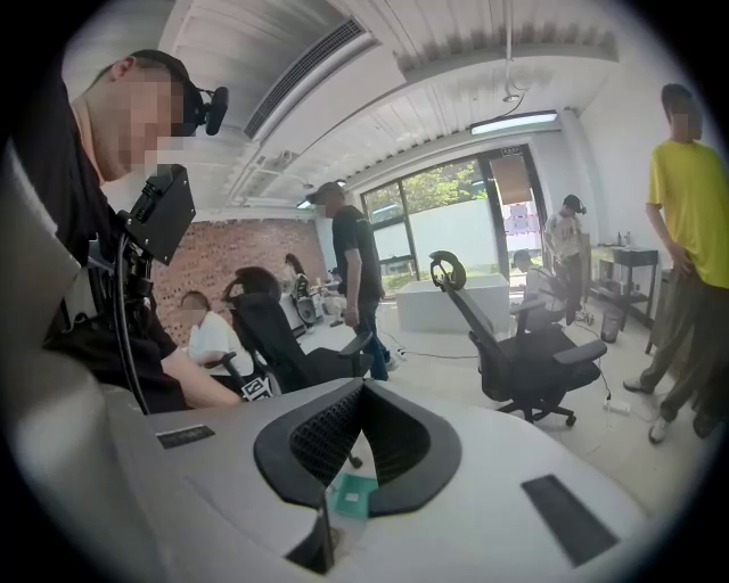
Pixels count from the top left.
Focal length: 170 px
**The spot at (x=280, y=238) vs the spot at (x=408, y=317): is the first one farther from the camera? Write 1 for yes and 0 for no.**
1

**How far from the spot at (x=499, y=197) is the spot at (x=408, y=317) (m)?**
3.95 meters.

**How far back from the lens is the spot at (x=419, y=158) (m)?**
3.75 meters.

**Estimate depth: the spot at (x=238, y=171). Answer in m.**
2.88 meters.

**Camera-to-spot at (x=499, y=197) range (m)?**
3.33 meters.

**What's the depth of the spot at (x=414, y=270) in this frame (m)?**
5.19 meters.

